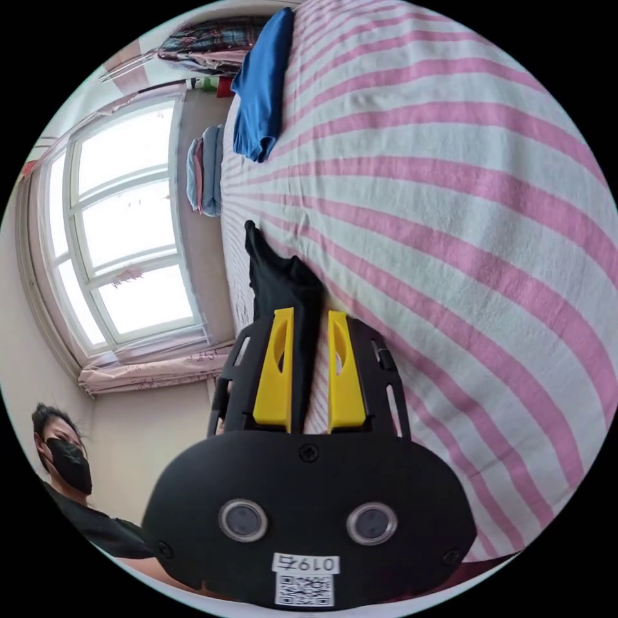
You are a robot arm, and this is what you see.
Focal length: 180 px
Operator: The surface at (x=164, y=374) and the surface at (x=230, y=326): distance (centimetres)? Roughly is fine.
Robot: 114 centimetres
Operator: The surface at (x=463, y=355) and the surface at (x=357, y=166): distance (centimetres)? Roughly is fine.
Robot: 15 centimetres
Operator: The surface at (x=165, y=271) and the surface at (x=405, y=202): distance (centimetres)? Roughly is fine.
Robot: 242 centimetres
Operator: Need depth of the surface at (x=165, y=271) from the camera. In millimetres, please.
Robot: 1674 millimetres
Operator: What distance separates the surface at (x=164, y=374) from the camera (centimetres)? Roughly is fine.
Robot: 180 centimetres
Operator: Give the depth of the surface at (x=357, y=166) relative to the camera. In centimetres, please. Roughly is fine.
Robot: 11 centimetres
